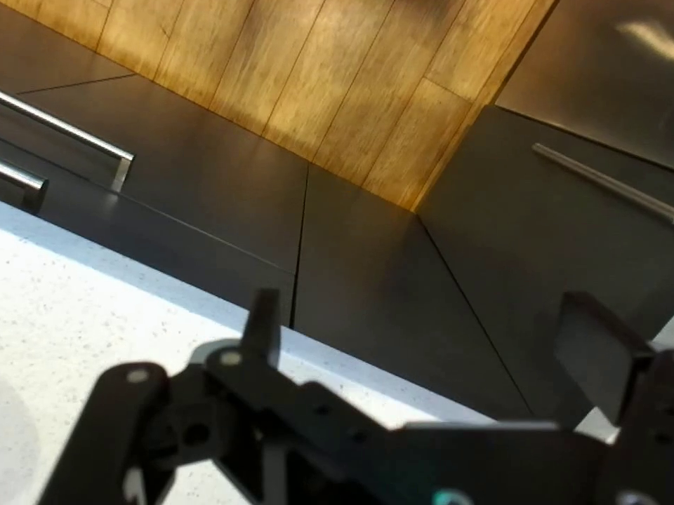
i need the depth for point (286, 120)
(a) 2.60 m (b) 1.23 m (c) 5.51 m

(b)

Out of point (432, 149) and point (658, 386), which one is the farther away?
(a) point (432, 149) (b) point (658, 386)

(a)

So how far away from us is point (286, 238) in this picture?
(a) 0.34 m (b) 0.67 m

(b)

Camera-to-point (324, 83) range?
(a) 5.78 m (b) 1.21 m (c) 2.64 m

(b)

